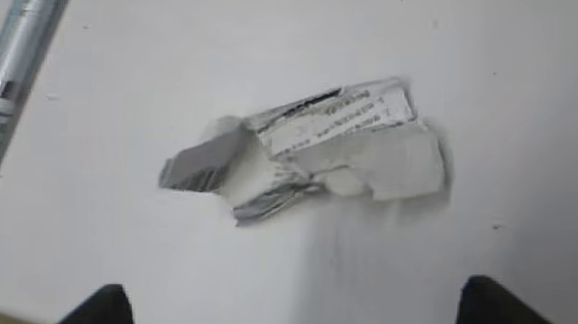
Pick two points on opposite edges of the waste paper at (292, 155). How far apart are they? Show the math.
Real size ≈ 9.1 cm
Endpoints: (160, 176), (437, 133)
Size in the image = √((437 − 160)² + (176 − 133)²) = 280 px
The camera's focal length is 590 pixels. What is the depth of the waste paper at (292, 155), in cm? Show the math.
Distance = focal length × real size ÷ size in the image = 590 × 9.1 ÷ 280 = 19.2 cm
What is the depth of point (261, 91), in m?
0.204
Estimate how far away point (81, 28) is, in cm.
21.3
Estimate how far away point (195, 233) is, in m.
0.209
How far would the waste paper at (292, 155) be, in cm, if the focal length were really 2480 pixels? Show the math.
Distance = focal length × real size ÷ size in the image = 2480 × 9.1 ÷ 280 = 80.6 cm
